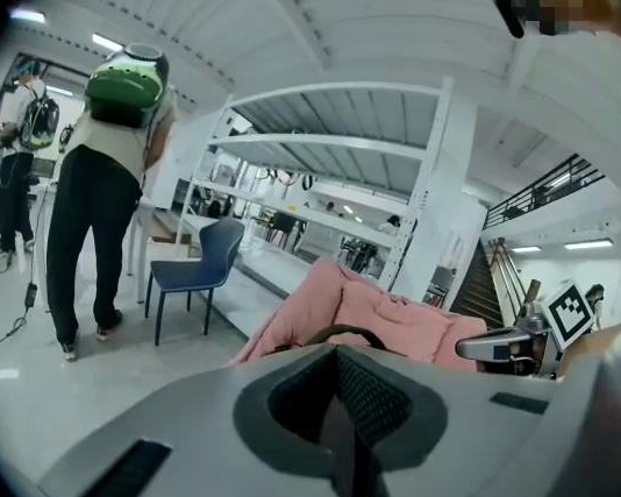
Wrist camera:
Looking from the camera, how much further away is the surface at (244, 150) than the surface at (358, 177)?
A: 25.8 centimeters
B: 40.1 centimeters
A
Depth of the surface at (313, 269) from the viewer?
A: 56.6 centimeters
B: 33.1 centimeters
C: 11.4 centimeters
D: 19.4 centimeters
A
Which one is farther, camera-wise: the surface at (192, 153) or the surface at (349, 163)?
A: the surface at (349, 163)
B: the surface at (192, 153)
B
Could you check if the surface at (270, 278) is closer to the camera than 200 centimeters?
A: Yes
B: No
A
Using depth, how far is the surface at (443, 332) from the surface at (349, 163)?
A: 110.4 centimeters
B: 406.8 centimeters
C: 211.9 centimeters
A
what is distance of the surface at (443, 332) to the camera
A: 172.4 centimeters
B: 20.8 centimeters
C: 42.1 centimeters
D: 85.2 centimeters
C
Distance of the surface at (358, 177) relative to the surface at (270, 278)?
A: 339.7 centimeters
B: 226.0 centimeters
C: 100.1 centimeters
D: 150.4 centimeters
C
